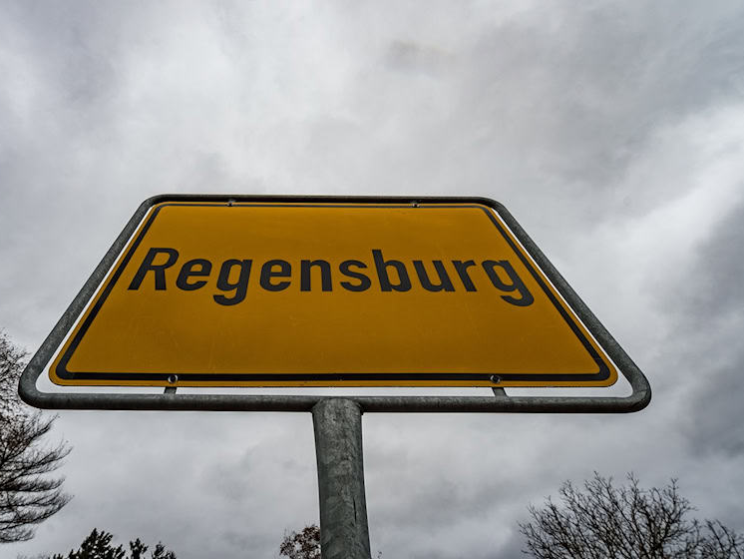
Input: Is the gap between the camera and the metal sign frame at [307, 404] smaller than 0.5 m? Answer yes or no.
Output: No
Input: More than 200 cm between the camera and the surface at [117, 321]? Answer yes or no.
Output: No
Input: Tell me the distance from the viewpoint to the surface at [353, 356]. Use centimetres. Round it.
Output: Its depth is about 113 cm.
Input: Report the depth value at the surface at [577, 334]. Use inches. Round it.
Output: That's 46 in.
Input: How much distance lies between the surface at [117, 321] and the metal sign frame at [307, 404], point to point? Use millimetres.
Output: Estimated: 494 mm.
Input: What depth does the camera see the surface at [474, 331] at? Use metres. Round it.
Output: Roughly 1.18 m from the viewpoint.
